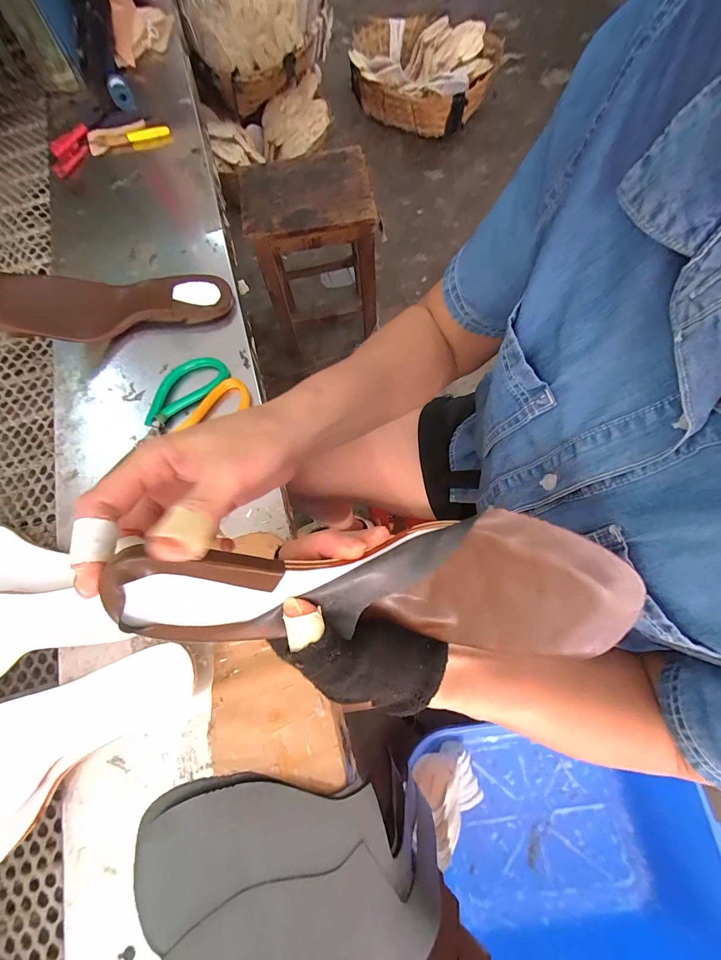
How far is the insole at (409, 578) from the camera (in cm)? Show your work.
Endpoints: (104, 571), (646, 595)
Actual span ≈ 28.8 cm
Span in pixels = √((646 − 104)² + (595 − 571)²) = 543 px
Focal length ≈ 350 px
Depth = focal length × actual span ÷ span in pixels = 350 × 28.8 ÷ 543 = 18.6 cm
